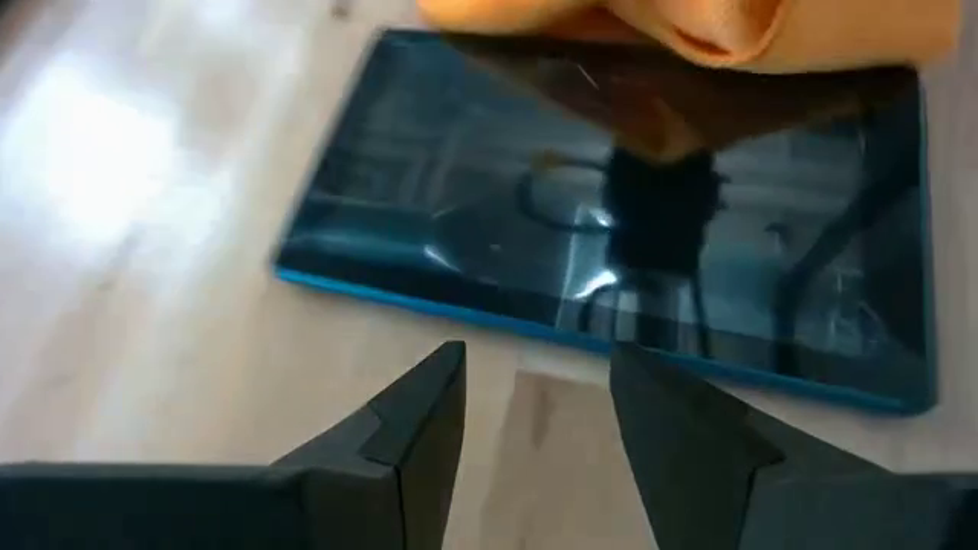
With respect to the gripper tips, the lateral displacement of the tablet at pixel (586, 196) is 21 millimetres right.
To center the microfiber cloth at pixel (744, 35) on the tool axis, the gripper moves 69 millimetres right and 75 millimetres up.
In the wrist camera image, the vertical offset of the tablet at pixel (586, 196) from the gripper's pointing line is 24 millimetres up.
